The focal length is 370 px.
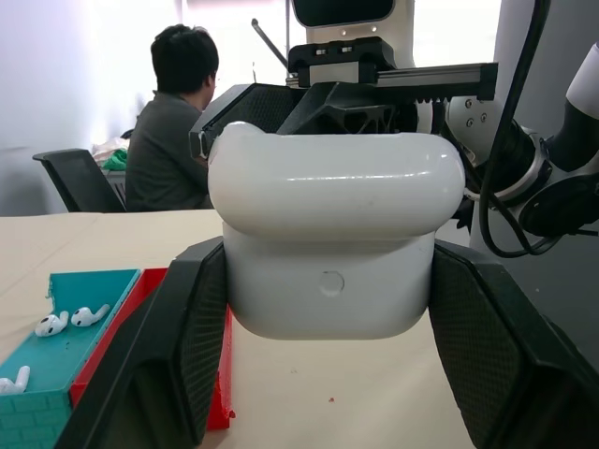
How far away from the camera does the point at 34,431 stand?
19.3cm

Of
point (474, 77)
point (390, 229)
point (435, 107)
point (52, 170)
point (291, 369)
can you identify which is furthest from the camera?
point (52, 170)

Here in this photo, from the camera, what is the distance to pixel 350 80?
13.4cm

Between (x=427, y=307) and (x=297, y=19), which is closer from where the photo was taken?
(x=427, y=307)

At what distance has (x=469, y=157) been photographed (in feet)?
0.86

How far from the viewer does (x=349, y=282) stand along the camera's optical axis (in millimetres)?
85

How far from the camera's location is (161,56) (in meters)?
1.02

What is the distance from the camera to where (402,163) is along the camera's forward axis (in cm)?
7.3

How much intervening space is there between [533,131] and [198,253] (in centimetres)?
28.7

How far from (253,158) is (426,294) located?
5.3 cm

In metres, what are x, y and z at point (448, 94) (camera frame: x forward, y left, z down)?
(0.125, -0.052, -0.045)

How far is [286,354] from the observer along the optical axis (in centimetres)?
28.0

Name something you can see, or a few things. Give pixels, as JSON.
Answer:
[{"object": "seated person", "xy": [175, 140]}]

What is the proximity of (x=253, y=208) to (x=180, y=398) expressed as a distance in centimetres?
3.7

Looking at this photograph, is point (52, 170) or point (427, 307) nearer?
point (427, 307)

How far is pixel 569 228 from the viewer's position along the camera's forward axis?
0.28 meters

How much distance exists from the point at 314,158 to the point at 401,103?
7.8 centimetres

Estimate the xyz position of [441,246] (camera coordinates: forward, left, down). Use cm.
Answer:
(8.8, -3.5, 0.5)
